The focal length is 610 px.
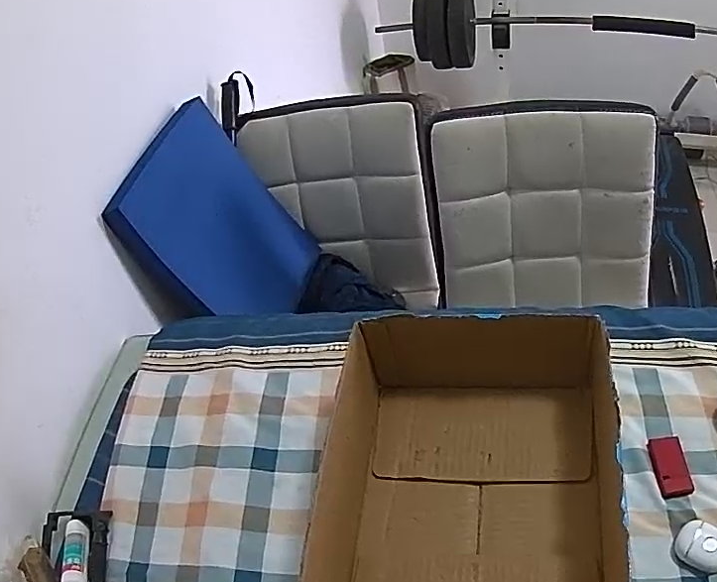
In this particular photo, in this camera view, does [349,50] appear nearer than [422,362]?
No

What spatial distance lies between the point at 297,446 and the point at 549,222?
0.63 metres

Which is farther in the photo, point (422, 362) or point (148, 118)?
point (148, 118)

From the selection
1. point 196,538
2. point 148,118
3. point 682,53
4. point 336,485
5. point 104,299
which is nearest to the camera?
point 336,485

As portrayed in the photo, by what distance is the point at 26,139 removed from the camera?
0.71 m

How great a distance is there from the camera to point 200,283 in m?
1.00

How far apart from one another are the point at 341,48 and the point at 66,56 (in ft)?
4.17

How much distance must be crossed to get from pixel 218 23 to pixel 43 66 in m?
0.51

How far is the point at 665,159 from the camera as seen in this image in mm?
1908

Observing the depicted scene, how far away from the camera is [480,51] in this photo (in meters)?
2.04

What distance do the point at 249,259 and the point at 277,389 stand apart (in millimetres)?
427

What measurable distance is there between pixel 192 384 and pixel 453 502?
0.38m

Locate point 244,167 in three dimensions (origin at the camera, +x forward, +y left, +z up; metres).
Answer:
(1.119, 0.218, 0.235)

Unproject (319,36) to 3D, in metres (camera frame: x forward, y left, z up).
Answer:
(1.707, 0.147, 0.759)

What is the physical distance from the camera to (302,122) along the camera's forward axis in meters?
1.15

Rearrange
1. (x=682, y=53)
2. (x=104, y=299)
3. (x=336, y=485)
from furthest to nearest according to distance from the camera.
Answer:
1. (x=682, y=53)
2. (x=104, y=299)
3. (x=336, y=485)

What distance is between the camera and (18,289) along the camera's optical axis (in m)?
0.71

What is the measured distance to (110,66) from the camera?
861 millimetres

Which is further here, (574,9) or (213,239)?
(574,9)

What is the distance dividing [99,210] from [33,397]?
0.29 meters

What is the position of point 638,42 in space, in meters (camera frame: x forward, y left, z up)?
(1.969, -0.956, 0.977)

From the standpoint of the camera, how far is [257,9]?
1.31m

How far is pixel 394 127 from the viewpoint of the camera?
1099 mm
